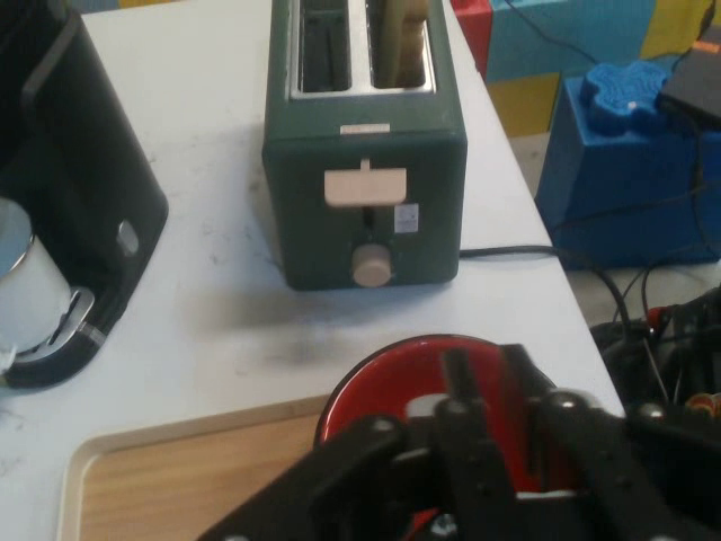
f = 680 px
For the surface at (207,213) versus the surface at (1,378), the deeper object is the surface at (207,213).
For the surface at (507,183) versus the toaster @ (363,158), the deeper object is the surface at (507,183).
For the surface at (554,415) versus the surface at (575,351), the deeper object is the surface at (575,351).
